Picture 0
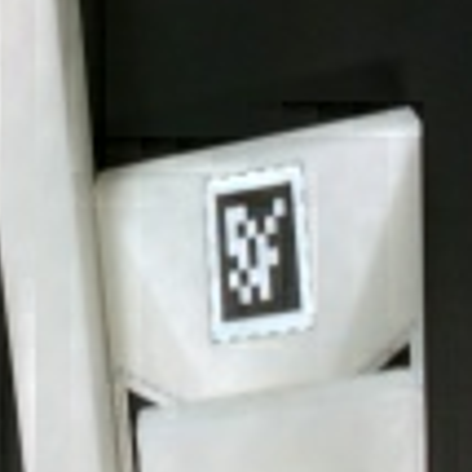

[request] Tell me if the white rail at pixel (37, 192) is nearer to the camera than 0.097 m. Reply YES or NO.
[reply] NO
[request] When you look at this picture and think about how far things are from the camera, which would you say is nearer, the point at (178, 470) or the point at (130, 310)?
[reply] the point at (178, 470)
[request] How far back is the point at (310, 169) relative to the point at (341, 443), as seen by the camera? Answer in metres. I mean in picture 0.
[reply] roughly 0.045 m
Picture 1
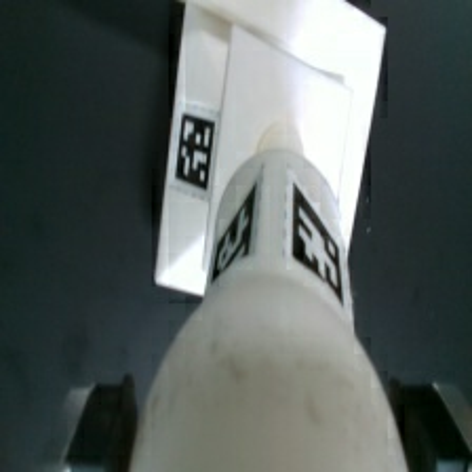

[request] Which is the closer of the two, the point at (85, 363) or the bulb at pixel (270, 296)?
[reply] the bulb at pixel (270, 296)
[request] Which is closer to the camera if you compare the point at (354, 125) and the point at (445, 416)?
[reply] the point at (445, 416)
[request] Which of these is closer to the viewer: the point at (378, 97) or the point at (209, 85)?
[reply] the point at (209, 85)
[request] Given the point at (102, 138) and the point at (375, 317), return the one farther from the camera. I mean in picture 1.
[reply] the point at (375, 317)
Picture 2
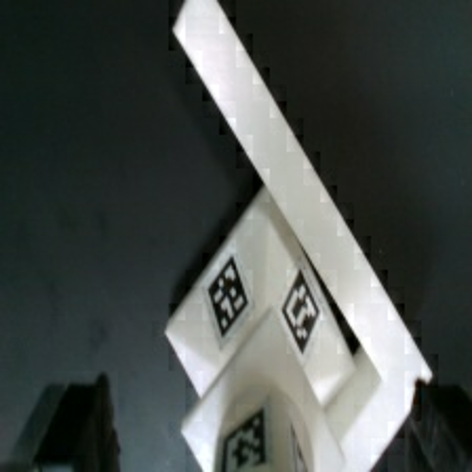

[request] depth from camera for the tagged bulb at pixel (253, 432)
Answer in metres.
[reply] roughly 0.132 m
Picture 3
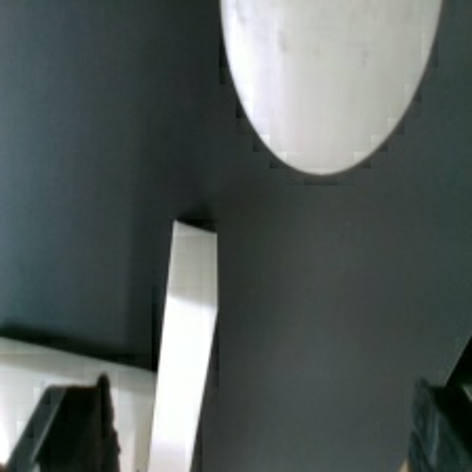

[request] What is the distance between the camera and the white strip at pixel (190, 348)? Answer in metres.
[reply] roughly 0.140 m
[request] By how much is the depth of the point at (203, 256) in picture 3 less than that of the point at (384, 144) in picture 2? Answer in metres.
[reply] 0.048 m
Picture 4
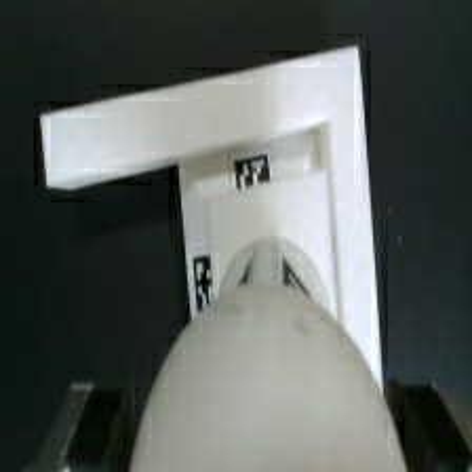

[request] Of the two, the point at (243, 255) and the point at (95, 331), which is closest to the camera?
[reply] the point at (243, 255)
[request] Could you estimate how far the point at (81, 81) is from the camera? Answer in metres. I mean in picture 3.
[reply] roughly 0.132 m
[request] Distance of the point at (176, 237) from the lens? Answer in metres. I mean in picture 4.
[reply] roughly 0.209 m
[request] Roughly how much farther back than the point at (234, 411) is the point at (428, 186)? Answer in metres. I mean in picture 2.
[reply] roughly 0.053 m
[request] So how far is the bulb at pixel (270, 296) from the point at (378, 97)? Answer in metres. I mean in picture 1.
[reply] roughly 0.174 m
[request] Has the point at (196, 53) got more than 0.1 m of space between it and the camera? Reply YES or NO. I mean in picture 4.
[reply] YES
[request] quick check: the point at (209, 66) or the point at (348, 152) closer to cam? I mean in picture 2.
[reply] the point at (209, 66)
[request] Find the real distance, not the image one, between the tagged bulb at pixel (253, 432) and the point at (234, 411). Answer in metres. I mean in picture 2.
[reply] roughly 0.016 m
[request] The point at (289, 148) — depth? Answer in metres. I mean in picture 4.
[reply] roughly 0.199 m
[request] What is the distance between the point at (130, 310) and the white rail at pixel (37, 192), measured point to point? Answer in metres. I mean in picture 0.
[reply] roughly 0.033 m
